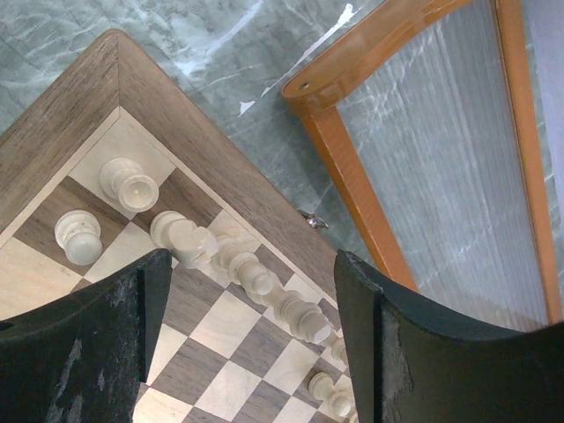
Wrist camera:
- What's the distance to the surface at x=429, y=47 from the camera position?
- 10.3 in.
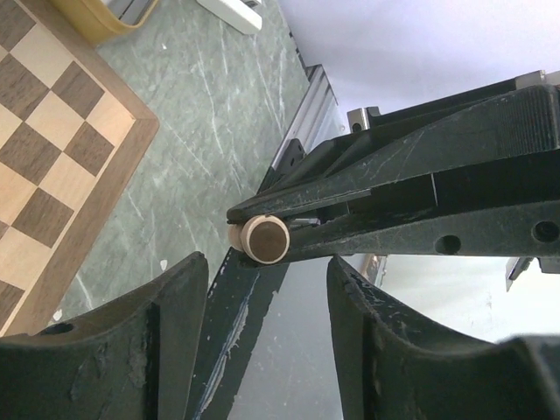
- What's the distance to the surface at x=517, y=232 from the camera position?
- 5.4 in.
